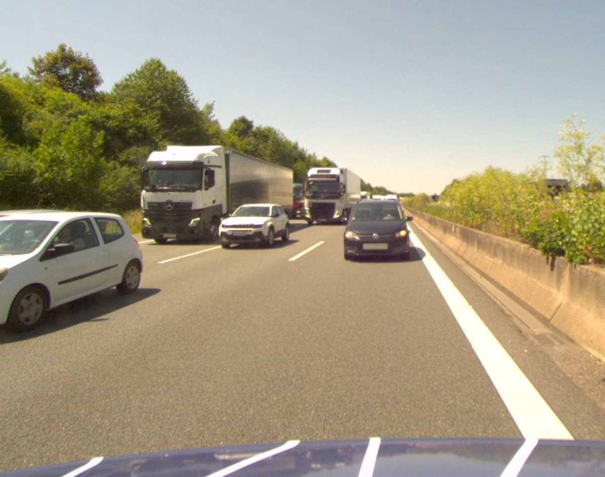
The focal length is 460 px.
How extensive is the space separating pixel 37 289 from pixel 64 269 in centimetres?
57

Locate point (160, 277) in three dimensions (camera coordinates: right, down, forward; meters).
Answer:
(-3.16, 0.88, 11.64)

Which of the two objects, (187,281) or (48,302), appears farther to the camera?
(187,281)

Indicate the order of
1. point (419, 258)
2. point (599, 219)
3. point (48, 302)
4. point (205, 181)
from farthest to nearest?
1. point (205, 181)
2. point (419, 258)
3. point (48, 302)
4. point (599, 219)

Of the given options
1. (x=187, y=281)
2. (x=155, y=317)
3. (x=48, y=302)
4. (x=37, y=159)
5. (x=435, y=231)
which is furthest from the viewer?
(x=37, y=159)

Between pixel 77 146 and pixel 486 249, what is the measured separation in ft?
79.3

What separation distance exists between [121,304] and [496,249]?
6901 mm

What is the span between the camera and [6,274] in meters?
6.39

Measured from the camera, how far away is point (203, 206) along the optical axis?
1849 cm

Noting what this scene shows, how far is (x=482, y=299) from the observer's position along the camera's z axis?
7.50 m

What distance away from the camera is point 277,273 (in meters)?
11.4

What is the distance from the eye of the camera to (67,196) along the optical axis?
93.1 ft

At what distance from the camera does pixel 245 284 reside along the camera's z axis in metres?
10.0

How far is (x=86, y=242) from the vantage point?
800 cm

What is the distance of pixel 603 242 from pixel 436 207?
20987 mm

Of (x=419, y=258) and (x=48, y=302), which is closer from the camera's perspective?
(x=48, y=302)

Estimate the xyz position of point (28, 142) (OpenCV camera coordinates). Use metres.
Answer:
(-15.83, -5.82, 30.34)

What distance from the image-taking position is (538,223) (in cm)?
700

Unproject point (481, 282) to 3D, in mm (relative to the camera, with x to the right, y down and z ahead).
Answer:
(3767, 920, 9214)

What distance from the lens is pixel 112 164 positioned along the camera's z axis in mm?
33013

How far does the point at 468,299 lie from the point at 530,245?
153cm

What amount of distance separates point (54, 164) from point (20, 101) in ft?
27.6

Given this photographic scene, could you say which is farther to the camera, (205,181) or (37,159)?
(37,159)
